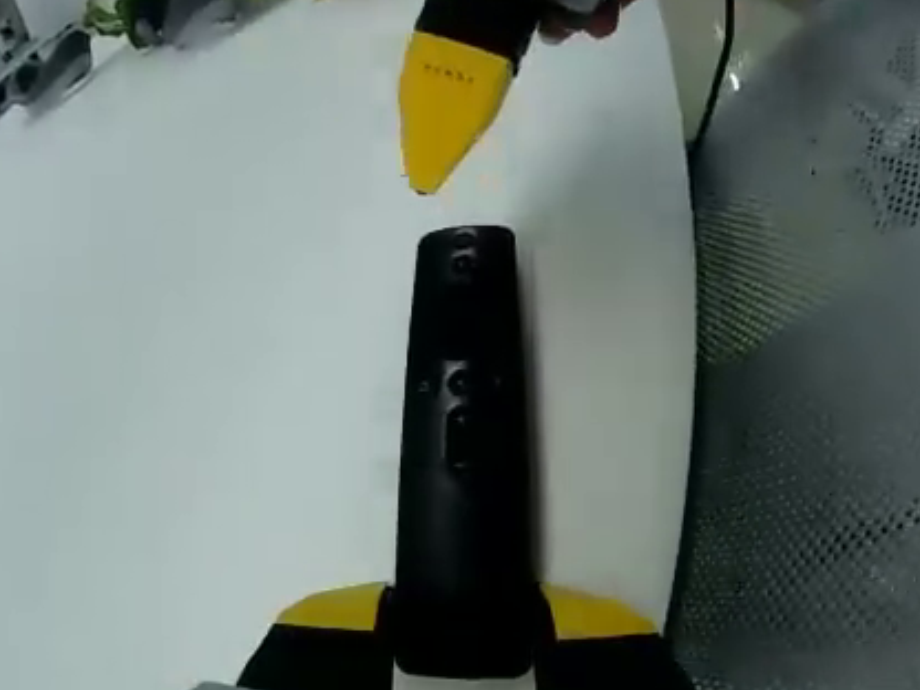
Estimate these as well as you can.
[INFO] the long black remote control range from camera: 99 mm
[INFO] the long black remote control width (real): 34 mm
